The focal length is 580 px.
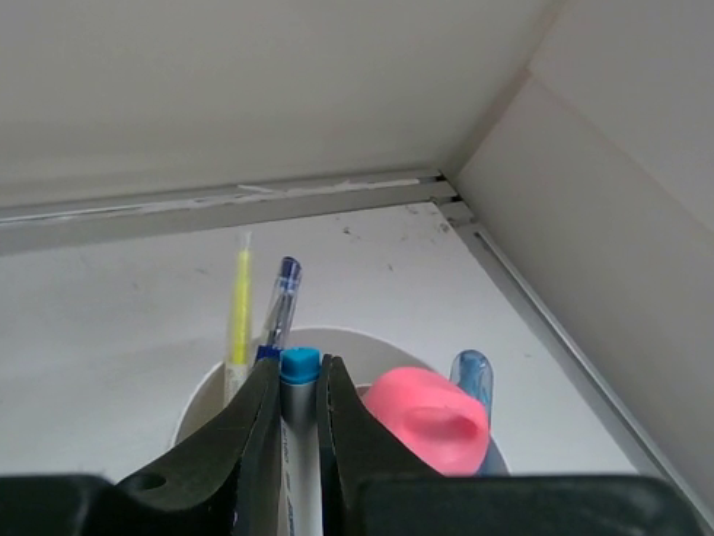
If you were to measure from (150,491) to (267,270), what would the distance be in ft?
1.12

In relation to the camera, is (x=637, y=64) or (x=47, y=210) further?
(x=637, y=64)

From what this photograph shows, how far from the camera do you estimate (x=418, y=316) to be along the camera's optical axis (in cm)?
43.2

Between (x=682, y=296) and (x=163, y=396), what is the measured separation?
1.268 ft

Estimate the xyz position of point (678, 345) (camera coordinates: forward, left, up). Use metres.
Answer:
(0.460, -0.251, -0.062)

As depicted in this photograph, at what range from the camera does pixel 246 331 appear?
0.23m

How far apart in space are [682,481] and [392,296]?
27.0 cm

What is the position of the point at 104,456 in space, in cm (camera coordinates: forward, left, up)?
(27.6, 12.6, -9.4)

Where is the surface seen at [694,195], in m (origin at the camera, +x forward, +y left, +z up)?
(0.434, -0.245, 0.052)

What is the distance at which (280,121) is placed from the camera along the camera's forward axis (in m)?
0.44

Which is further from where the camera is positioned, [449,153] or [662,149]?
[449,153]

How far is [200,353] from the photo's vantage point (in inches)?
13.29

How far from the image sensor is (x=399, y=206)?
1.691ft

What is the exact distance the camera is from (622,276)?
487 millimetres

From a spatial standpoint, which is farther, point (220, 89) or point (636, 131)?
point (636, 131)

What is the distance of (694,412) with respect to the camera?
0.46 meters

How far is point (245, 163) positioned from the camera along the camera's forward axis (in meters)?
0.46

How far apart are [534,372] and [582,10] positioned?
0.29 m

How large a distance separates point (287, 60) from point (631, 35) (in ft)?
0.85

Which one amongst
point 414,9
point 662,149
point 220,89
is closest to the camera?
point 220,89

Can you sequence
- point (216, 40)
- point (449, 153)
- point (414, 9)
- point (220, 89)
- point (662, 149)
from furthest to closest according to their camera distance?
point (449, 153) → point (662, 149) → point (414, 9) → point (220, 89) → point (216, 40)

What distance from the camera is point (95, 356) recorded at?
310 mm

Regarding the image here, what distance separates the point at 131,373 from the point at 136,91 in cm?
17.1
